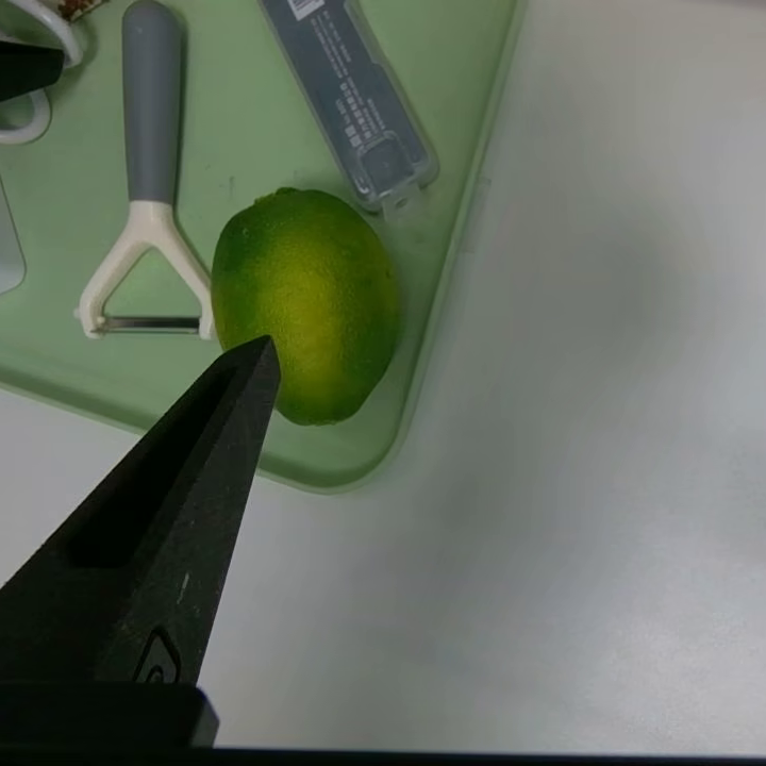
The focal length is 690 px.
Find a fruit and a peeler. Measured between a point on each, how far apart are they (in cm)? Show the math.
Fruit: pixel (301, 275), depth ≈ 22.6 cm
Peeler: pixel (150, 232), depth ≈ 29.1 cm
Difference across the image ≈ 8.6 cm
Depth difference = 29.1 - 22.6 = 6.5 cm
Total distance = sqrt(difference across the image^2 + depth difference^2) = sqrt(8.6^2 + 6.5^2) = 10.8 cm
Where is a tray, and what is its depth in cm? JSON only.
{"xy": [254, 150], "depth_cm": 29.7}
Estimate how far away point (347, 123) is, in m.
0.27
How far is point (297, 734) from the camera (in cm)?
28.9
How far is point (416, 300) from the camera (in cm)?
28.1
